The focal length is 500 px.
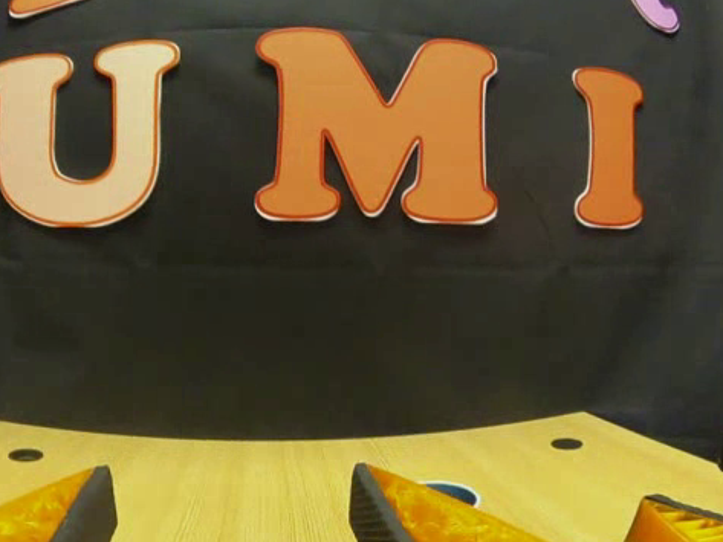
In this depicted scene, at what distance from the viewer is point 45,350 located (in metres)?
0.53

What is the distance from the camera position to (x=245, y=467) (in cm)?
55.7

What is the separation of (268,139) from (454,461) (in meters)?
0.50

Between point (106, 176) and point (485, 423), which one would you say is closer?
point (106, 176)

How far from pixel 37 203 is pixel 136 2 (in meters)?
0.31

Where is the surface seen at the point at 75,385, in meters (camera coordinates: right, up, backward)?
(-0.367, -0.177, -0.546)

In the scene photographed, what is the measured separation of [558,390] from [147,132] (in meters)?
0.73

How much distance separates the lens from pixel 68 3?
1.415ft

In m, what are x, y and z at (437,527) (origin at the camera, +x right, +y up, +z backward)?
(0.024, -0.073, -0.108)

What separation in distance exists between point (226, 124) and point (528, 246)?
0.43m

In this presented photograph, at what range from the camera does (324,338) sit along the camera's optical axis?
2.002ft

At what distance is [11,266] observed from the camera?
49.2cm

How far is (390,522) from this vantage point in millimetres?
110

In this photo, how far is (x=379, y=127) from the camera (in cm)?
55.6

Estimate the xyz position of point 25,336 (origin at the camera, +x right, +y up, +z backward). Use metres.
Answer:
(-0.426, -0.101, -0.516)

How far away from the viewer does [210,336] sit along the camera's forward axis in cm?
57.7

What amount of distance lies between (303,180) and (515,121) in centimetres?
30.2

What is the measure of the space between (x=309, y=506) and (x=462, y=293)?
1.159ft

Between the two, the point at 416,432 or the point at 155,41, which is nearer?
the point at 155,41

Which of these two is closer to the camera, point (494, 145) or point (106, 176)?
point (106, 176)

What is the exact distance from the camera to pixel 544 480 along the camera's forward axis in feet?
1.68
